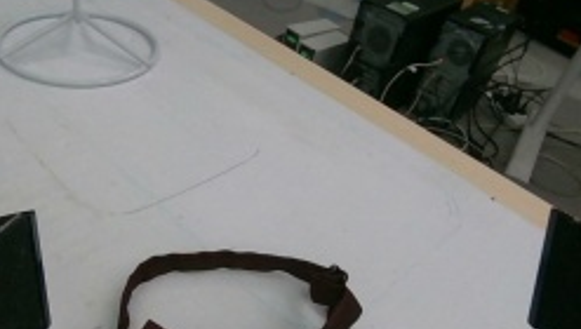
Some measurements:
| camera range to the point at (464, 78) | 66 in |
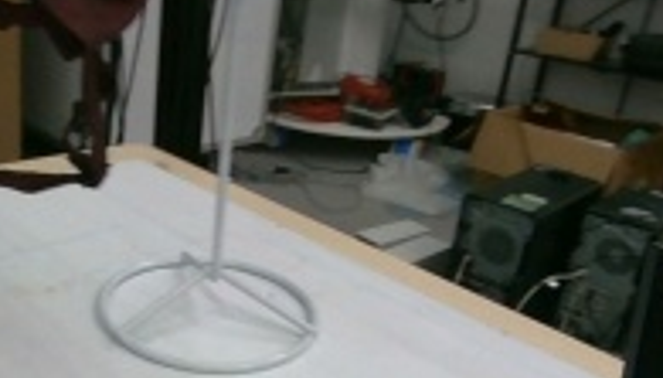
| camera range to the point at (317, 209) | 99 in |
